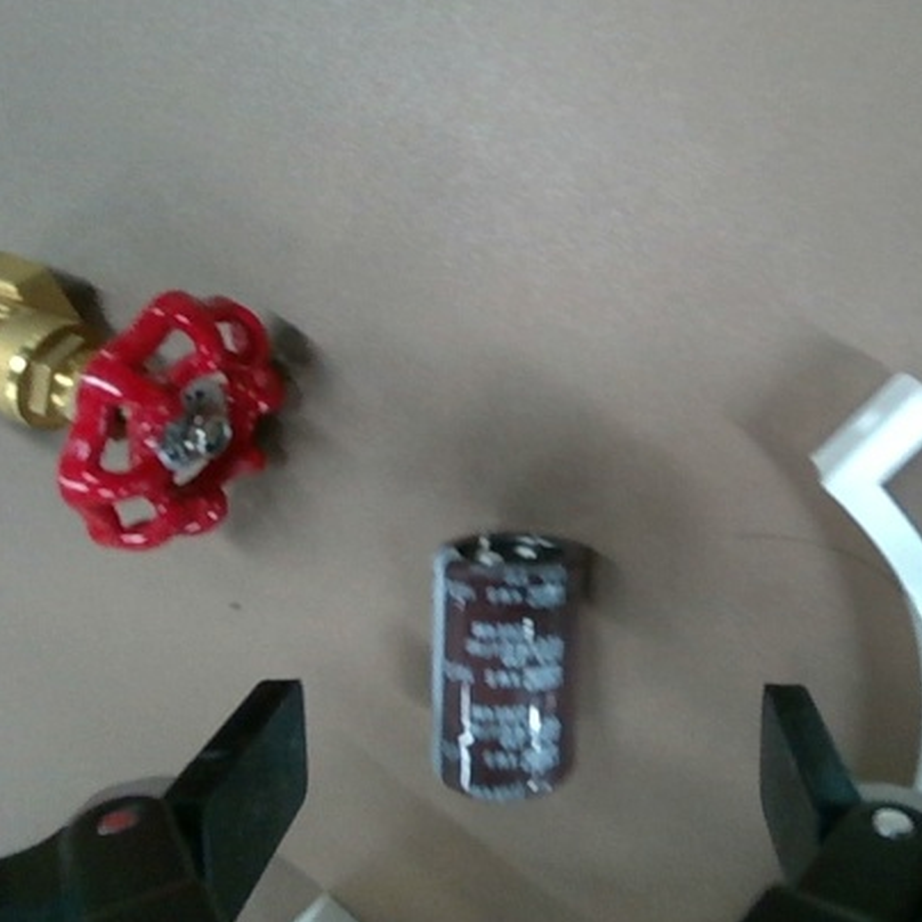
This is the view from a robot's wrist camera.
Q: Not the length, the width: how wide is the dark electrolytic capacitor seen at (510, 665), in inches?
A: 1.1
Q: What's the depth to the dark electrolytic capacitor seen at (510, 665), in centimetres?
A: 16.8
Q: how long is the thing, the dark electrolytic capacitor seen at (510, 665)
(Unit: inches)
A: 2.0
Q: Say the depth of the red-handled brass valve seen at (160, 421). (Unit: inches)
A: 6.0
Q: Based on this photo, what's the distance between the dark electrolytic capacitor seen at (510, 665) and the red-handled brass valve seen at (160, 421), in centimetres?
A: 7.7
